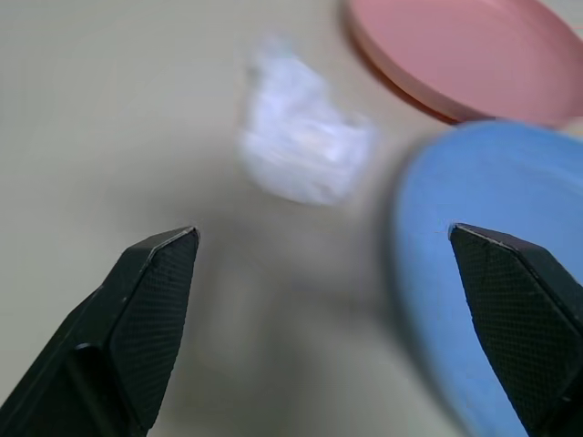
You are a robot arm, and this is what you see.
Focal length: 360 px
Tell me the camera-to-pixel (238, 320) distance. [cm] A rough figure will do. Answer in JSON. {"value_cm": 14}
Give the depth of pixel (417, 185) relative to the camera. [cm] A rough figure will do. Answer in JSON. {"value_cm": 18}
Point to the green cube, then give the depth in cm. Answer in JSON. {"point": null, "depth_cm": null}
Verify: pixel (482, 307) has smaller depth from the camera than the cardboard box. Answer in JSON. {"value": null}
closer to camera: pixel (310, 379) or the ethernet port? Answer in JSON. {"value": null}
